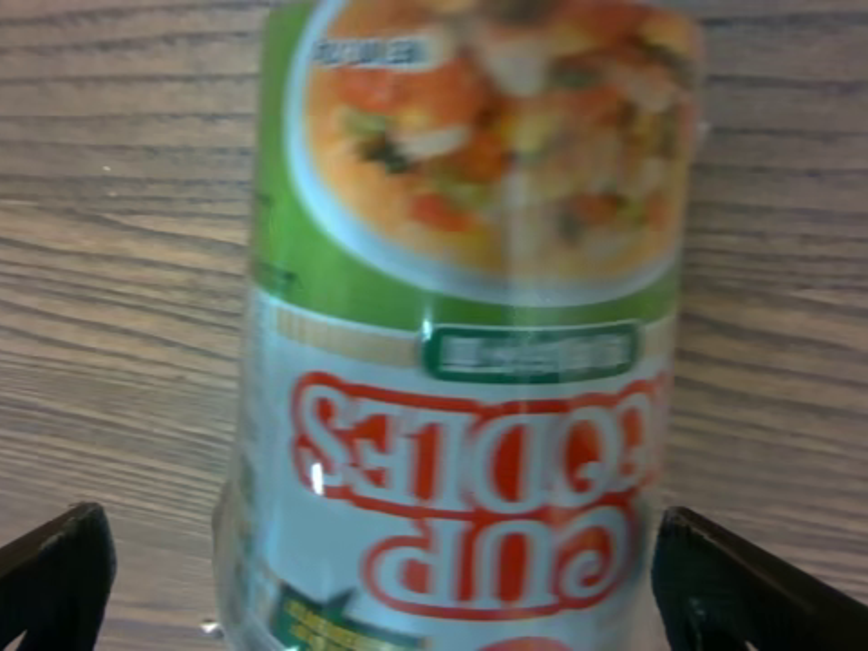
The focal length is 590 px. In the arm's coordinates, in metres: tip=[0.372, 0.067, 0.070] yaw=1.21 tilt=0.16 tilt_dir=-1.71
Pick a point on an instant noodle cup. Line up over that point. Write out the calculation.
Instant noodle cup: pixel (480, 123)
Going straight down, the gripper lands at: (378, 538)
Gap right in the picture ~ 0.011 m
Gap up in the picture ~ 0.063 m
Picture right, in the arm's axes = (cos(yaw), sin(yaw)) = (cos(1.21), sin(1.21)) = (0.353, 0.936)
Picture up, in the arm's axes = (-sin(yaw), cos(yaw)) = (-0.936, 0.353)
Move = gap right * picture right + gap up * picture up = 0.011 * (0.353, 0.936) + 0.063 * (-0.936, 0.353) = (-0.055, 0.033) m
New position = tip + move = (0.372, 0.067) + (-0.055, 0.033) = (0.317, 0.100) m
Length of the move = sqrt((-0.055)**2 + 0.033**2) = 0.064 m
Lined up before the move (within 0.02 m)? 0.064 >= 0.02, so no
